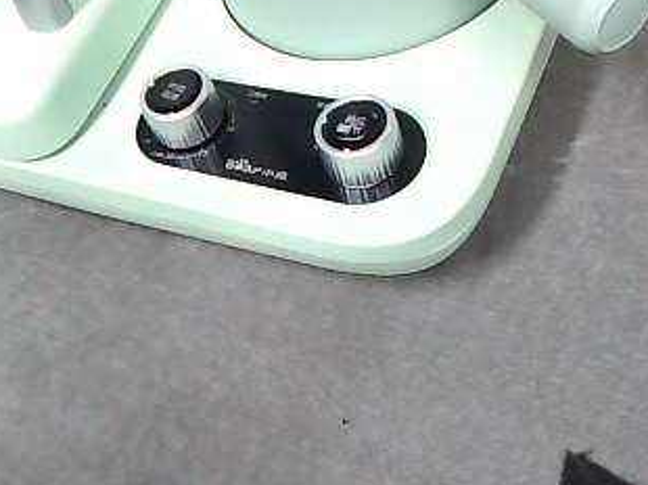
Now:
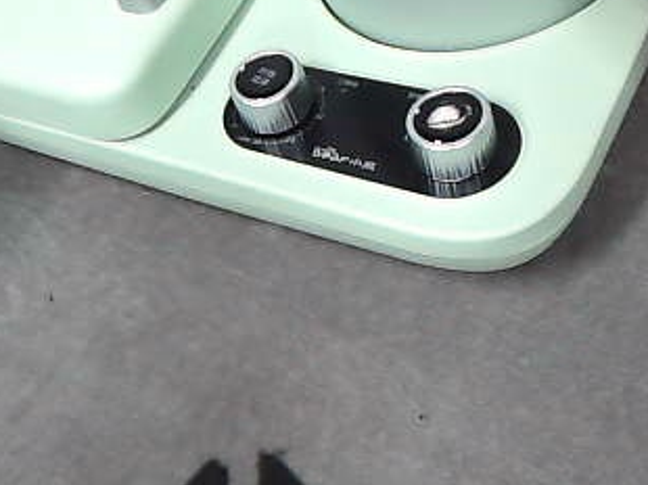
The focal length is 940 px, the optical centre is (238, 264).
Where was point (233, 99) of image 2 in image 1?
[144, 115]
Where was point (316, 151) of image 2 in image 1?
[229, 163]
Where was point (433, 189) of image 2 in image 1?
[345, 196]
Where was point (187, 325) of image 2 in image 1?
[109, 343]
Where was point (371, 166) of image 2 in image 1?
[282, 176]
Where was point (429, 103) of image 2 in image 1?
[336, 112]
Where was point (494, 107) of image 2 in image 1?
[398, 113]
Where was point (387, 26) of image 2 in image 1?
[292, 37]
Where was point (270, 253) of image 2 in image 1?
[190, 267]
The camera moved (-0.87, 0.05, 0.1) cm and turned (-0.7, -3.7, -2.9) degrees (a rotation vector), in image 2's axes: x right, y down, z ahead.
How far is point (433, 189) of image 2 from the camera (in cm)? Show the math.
In image 1: (345, 196)
Lens distortion: small
Corrected for the turn = (345, 196) rotated by (0.7, 3.7, 2.9) degrees = (411, 191)
Disparity in x = 411 - 433 = -22 px
Pixels from centre = 411 - 238 = 173 px
Depth = (focal length × move right - pixels from centre × move ahead) / disparity = (940 × (-0.87) - 173 × 0.1) / (-22) = (-817.8 - 17.3) / (-22) = -835.1 / (-22) = 38.0 cm
